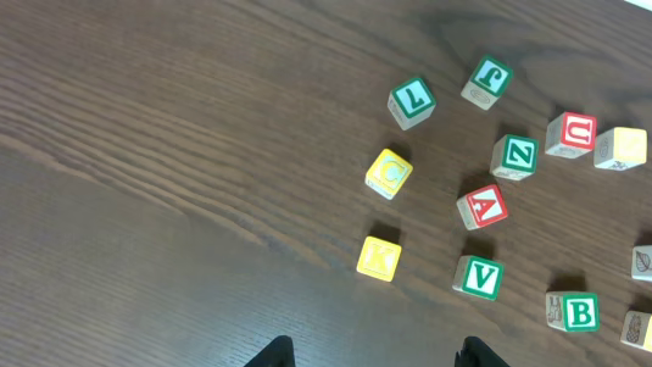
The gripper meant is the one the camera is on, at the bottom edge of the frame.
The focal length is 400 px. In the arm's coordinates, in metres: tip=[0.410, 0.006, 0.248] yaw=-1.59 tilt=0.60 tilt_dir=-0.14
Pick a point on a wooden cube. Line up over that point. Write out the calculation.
Wooden cube: at (651, 331)
Going straight down, the gripper lands at: (349, 298)
Offset right in the picture ≈ 0.252 m
Offset up in the picture ≈ -0.025 m
Picture right, in the arm's axes = (cos(yaw), sin(yaw)) = (cos(-1.59), sin(-1.59)) = (-0.019, -1.000)
Picture up, in the arm's axes = (-sin(yaw), cos(yaw)) = (1.000, -0.019)
Move = offset right · picture right + offset up · picture up = 0.252 · (-0.019, -1.000) + (-0.025) · (1.000, -0.019) = (-0.030, -0.252) m
New position = tip + move = (0.410, 0.006) + (-0.030, -0.252) = (0.380, -0.246) m
Distance to move = √((-0.030)² + (-0.252)²) = 0.254 m
Lined up already (within 0.02 m)? 0.254 ≥ 0.02, so no
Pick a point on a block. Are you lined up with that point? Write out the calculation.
Block: at (483, 90)
Going straight down, the gripper lands at: (349, 298)
Offset right in the picture ≈ 0.115 m
Offset up in the picture ≈ 0.181 m
Picture right, in the arm's axes = (cos(yaw), sin(yaw)) = (cos(-1.59), sin(-1.59)) = (-0.019, -1.000)
Picture up, in the arm's axes = (-sin(yaw), cos(yaw)) = (1.000, -0.019)
Move = offset right · picture right + offset up · picture up = 0.115 · (-0.019, -1.000) + 0.181 · (1.000, -0.019) = (0.179, -0.118) m
New position = tip + move = (0.410, 0.006) + (0.179, -0.118) = (0.589, -0.112) m
Distance to move = √(0.179² + (-0.118)²) = 0.214 m
Lined up (within 0.02 m)? 0.214 ≥ 0.02, so no
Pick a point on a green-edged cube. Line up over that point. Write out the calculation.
Green-edged cube: at (480, 272)
Going straight down, the gripper lands at: (349, 298)
Offset right in the picture ≈ 0.107 m
Offset up in the picture ≈ 0.023 m
Picture right, in the arm's axes = (cos(yaw), sin(yaw)) = (cos(-1.59), sin(-1.59)) = (-0.019, -1.000)
Picture up, in the arm's axes = (-sin(yaw), cos(yaw)) = (1.000, -0.019)
Move = offset right · picture right + offset up · picture up = 0.107 · (-0.019, -1.000) + 0.023 · (1.000, -0.019) = (0.021, -0.107) m
New position = tip + move = (0.410, 0.006) + (0.021, -0.107) = (0.431, -0.101) m
Distance to move = √(0.021² + (-0.107)²) = 0.109 m
Lined up already (within 0.02 m)? 0.109 ≥ 0.02, so no
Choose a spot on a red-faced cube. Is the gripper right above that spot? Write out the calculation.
Red-faced cube: at (480, 206)
Going straight down, the gripper lands at: (349, 298)
Offset right in the picture ≈ 0.109 m
Offset up in the picture ≈ 0.077 m
Picture right, in the arm's axes = (cos(yaw), sin(yaw)) = (cos(-1.59), sin(-1.59)) = (-0.019, -1.000)
Picture up, in the arm's axes = (-sin(yaw), cos(yaw)) = (1.000, -0.019)
Move = offset right · picture right + offset up · picture up = 0.109 · (-0.019, -1.000) + 0.077 · (1.000, -0.019) = (0.075, -0.110) m
New position = tip + move = (0.410, 0.006) + (0.075, -0.110) = (0.485, -0.104) m
Distance to move = √(0.075² + (-0.110)²) = 0.133 m
Lined up (within 0.02 m)? 0.133 ≥ 0.02, so no
